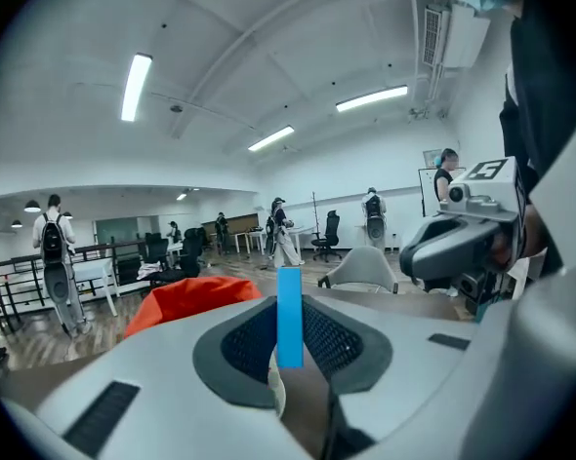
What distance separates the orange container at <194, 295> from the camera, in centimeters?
22.2
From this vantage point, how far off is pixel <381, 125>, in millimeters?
2712
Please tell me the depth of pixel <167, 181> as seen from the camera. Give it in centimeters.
265.8
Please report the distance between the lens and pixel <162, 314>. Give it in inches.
6.0
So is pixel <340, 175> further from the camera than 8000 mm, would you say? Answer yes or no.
no
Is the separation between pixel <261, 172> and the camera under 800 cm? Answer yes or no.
yes
